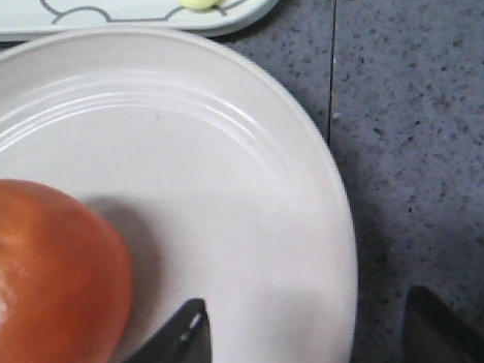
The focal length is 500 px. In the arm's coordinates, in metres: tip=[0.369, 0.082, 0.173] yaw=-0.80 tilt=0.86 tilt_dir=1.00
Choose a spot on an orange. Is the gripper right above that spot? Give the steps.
Orange: at (52, 263)
Where the gripper would land: (325, 341)
Error right in the image ≈ -0.065 m
Error up in the image ≈ 0.020 m
Image right, in the arm's axes = (cos(yaw), sin(yaw)) = (cos(-0.80), sin(-0.80)) = (0.697, -0.717)
Image up, in the arm's axes = (-sin(yaw), cos(yaw)) = (0.717, 0.697)
Move = error right × image right + error up × image up = -0.065 × (0.697, -0.717) + 0.020 × (0.717, 0.697) = (-0.031, 0.061) m
Goal = tip + move = (0.369, 0.082) + (-0.031, 0.061) = (0.338, 0.143) m
Length of the move = √((-0.031)² + 0.061²) = 0.068 m
Lined up (within 0.02 m)? 0.068 ≥ 0.02, so no
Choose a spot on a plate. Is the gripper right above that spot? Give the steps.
Plate: at (157, 126)
Where the gripper would land: (325, 341)
Error right in the image ≈ -0.066 m
Error up in the image ≈ 0.088 m
Image right, in the arm's axes = (cos(yaw), sin(yaw)) = (cos(-0.80), sin(-0.80)) = (0.697, -0.717)
Image up, in the arm's axes = (-sin(yaw), cos(yaw)) = (0.717, 0.697)
Move = error right × image right + error up × image up = -0.066 × (0.697, -0.717) + 0.088 × (0.717, 0.697) = (0.017, 0.109) m
Goal = tip + move = (0.369, 0.082) + (0.017, 0.109) = (0.386, 0.191) m
Length of the move = √(0.017² + 0.109²) = 0.110 m
Lined up (within 0.02 m)? 0.110 ≥ 0.02, so no
